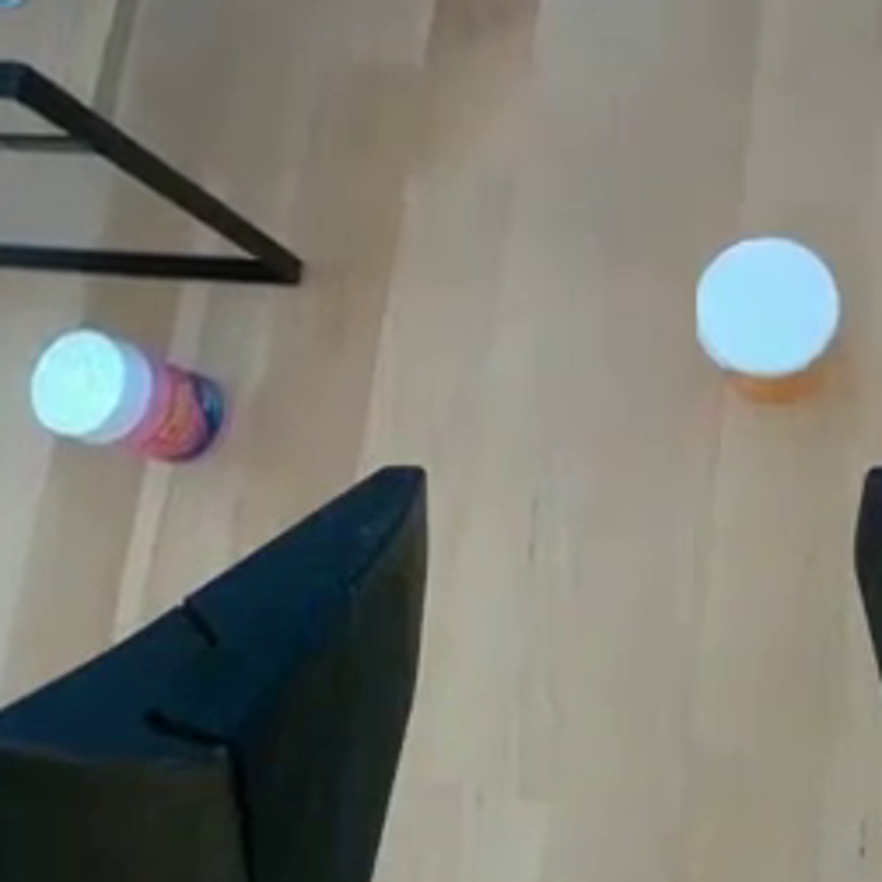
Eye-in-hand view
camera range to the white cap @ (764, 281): 368 mm
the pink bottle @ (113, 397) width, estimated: 33 mm
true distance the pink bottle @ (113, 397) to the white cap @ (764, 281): 228 mm
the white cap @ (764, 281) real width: 45 mm
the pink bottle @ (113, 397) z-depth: 397 mm
